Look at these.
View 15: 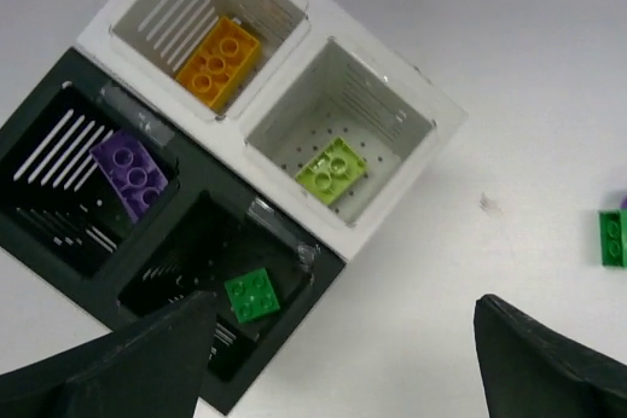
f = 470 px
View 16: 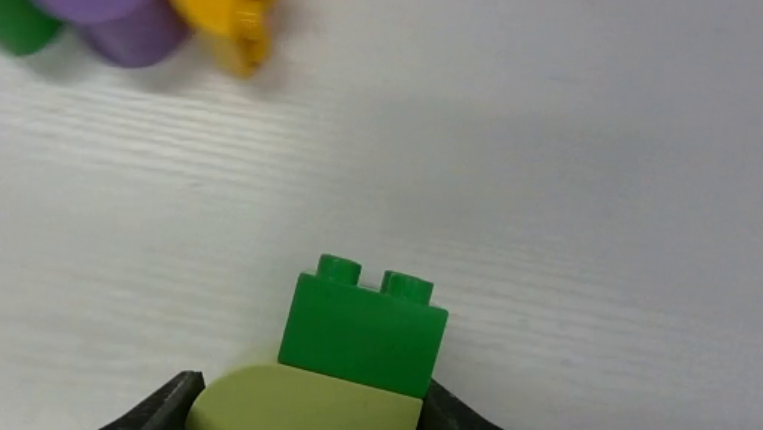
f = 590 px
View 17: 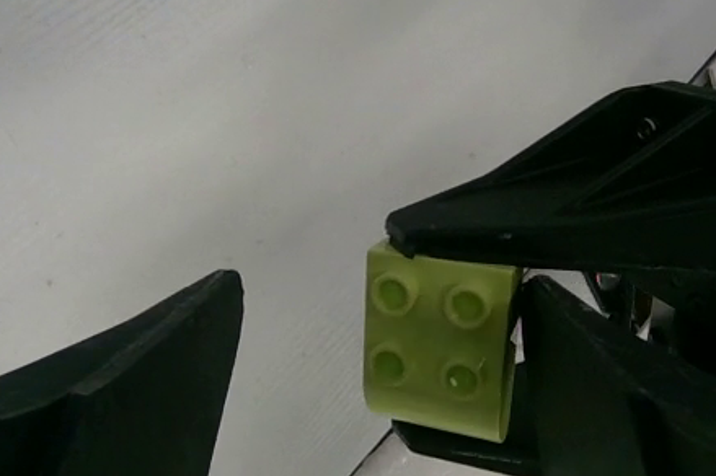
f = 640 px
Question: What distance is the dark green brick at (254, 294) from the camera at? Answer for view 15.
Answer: 34.0 centimeters.

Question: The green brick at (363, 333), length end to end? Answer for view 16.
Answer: It comes to about 3.2 centimeters.

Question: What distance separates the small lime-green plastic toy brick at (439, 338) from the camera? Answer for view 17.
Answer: The depth is 13.5 centimeters.

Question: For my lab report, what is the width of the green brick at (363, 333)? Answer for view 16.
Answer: About 1.9 centimeters.

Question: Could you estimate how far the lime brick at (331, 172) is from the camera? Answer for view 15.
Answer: The camera is 34.0 centimeters from the lime brick at (331, 172).

